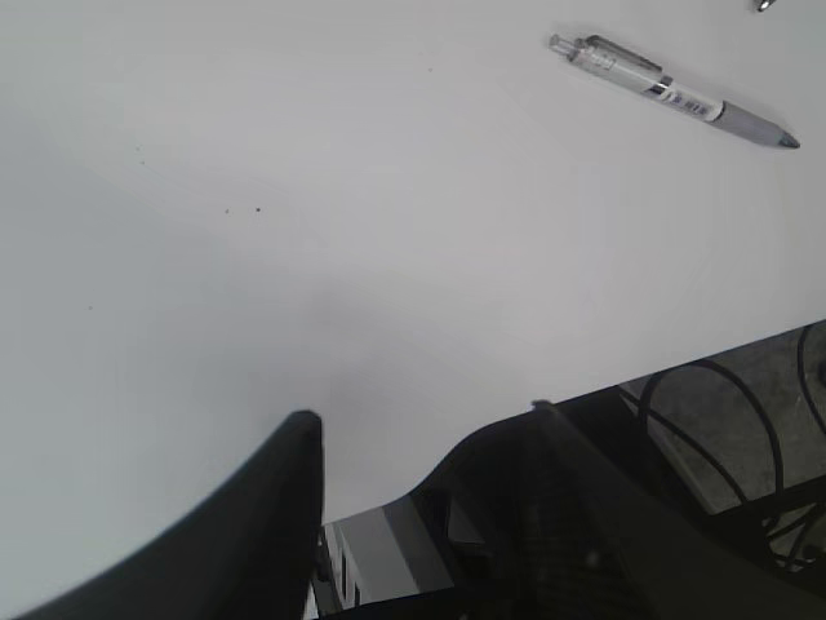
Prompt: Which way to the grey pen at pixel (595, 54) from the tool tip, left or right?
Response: right

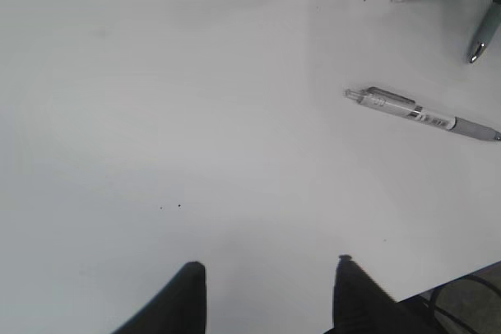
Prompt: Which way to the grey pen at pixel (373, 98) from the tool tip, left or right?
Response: right

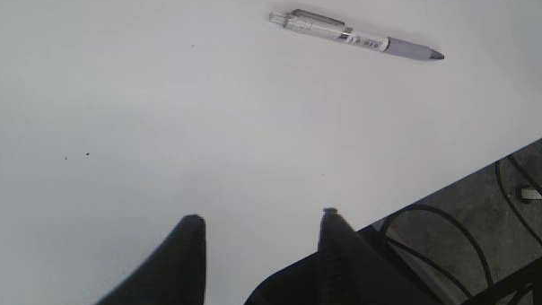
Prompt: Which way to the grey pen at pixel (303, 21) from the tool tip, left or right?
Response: right

